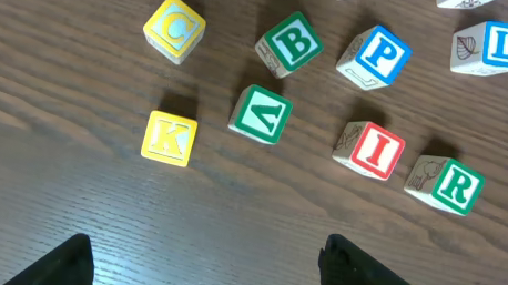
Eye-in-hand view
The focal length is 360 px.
To narrow the gripper's gap from the red-faced cube at (368, 151), is a move to the left or to the right needed? right
Could the fingertips reach the green-faced cube at (262, 111) only by traveling more than 0.08 m in a straight line? yes
From the camera's view, compared with the red-faced cube at (368, 151), is the yellow cube at (171, 131) right or left? left
If the gripper were moved 0.06 m forward, would its fingertips pass beyond the yellow cube at (171, 131)? no
